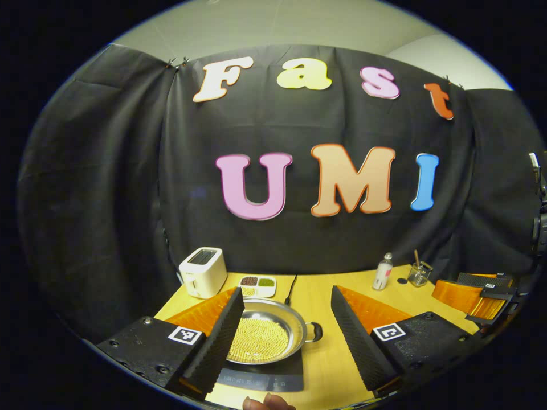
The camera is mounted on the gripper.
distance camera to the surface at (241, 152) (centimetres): 68
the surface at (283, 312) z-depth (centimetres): 42
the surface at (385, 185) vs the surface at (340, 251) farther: surface at (340, 251)
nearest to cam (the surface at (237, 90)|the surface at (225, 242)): surface at (237, 90)
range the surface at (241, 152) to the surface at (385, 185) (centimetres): 58
